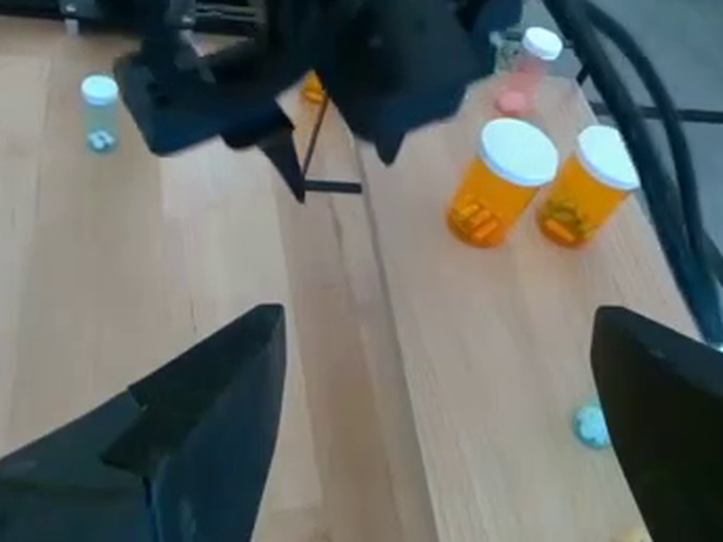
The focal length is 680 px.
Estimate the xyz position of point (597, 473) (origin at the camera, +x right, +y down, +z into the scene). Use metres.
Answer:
(0.114, 0.098, 0.332)

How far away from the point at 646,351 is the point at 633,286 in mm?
354

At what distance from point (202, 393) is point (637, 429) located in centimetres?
5.7

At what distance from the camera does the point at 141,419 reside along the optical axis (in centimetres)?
7.0

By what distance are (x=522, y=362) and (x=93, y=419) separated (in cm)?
31.2

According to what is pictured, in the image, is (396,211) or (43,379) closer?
(396,211)

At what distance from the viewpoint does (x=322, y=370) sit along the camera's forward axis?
1.628ft

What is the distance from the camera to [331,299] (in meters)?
0.535

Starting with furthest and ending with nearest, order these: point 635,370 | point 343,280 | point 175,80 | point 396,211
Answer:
point 343,280
point 396,211
point 175,80
point 635,370

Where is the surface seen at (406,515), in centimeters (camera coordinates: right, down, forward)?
(2.9, 15.7, 44.6)

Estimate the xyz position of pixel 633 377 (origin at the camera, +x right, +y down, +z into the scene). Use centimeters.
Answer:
(3.7, 1.4, 9.2)

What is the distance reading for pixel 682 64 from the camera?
2.650 m

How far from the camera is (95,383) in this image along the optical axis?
447 mm

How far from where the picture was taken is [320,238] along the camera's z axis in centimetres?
57.2

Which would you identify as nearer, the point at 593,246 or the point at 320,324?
the point at 593,246

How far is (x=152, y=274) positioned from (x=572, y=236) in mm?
302

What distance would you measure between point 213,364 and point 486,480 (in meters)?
0.257

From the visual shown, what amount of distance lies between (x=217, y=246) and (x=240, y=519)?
18.36 inches

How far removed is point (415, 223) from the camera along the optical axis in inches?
15.89

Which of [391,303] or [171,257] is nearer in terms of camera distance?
[391,303]

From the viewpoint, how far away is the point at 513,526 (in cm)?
30.5

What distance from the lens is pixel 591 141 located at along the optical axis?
0.394 metres

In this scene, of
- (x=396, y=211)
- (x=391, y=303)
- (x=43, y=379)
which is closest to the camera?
(x=391, y=303)
